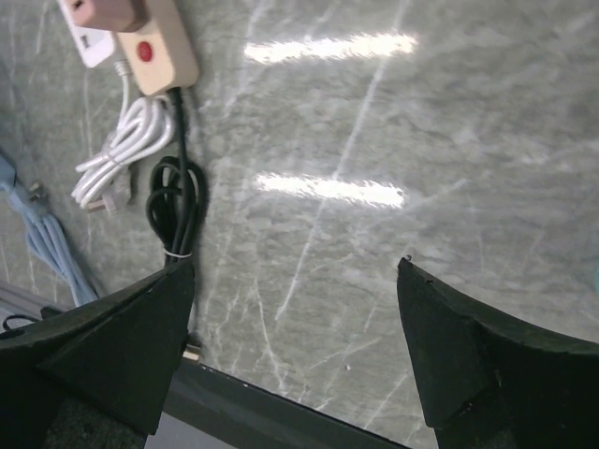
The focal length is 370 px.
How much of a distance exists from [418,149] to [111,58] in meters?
0.270

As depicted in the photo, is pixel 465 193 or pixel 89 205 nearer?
pixel 465 193

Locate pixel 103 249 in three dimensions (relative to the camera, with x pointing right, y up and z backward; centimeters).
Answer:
(-26.3, -3.4, -47.4)

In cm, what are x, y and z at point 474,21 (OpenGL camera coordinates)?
(9.8, 11.8, -21.2)

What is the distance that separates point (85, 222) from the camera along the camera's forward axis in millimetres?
472

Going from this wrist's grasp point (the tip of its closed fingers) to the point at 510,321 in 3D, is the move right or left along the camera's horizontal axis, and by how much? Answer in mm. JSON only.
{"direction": "right", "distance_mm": 53}

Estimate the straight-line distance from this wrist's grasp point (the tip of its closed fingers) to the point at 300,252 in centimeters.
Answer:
17.9

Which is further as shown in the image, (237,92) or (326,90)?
(237,92)

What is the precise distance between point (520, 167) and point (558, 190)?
25mm

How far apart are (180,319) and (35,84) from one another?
1.439ft

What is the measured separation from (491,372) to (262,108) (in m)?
0.266

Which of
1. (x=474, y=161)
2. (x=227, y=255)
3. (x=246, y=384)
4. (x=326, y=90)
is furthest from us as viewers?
(x=246, y=384)

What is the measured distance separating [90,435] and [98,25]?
0.276m

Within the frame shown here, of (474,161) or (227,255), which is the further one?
(227,255)

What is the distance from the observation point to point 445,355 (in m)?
0.094

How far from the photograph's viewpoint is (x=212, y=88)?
1.021 ft

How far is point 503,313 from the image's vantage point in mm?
89

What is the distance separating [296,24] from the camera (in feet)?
0.855

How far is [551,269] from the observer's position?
0.783 ft

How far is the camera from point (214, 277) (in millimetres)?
392

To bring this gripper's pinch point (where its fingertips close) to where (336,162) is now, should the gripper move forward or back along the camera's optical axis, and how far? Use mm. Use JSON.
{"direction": "forward", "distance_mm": 134}

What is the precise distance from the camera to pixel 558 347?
63 mm

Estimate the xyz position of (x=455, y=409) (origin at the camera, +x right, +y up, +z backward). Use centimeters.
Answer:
(3.6, -4.5, -8.8)

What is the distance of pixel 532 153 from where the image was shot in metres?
0.222

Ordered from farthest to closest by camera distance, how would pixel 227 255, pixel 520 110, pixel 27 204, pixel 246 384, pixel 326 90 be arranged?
pixel 27 204, pixel 246 384, pixel 227 255, pixel 326 90, pixel 520 110

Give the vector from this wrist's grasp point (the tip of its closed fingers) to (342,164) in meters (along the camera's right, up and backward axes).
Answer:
(0.032, 0.063, -0.132)

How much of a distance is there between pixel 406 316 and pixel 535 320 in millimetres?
177
